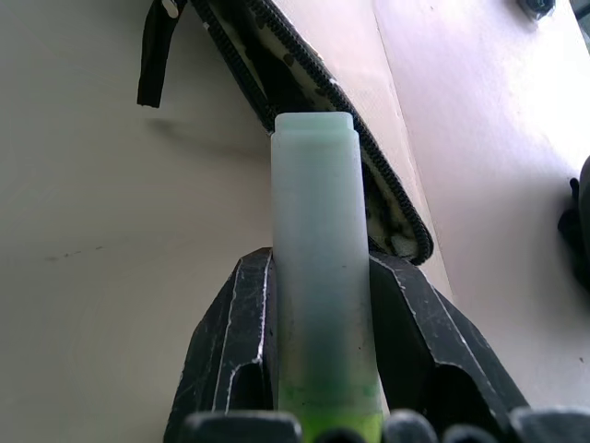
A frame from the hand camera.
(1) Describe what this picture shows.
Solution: A black gripper holds a translucent, pale tube with a yellow-green end above a light surface, with a dark-edged, camouflage-patterned fabric pouch behind it.
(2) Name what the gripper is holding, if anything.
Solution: A translucent, highlighter-like tube
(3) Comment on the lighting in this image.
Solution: The lighting is uneven, with a bright glare at the upper right and dimmer, shadowed areas on the left.
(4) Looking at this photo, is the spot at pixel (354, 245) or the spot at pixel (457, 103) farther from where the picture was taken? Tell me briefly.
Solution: The spot at pixel (457, 103) is deeper.
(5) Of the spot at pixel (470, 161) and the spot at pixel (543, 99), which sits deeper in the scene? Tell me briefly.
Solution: The spot at pixel (543, 99) is farther.
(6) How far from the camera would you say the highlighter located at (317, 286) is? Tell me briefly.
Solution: About 8.1 cm from the camera.
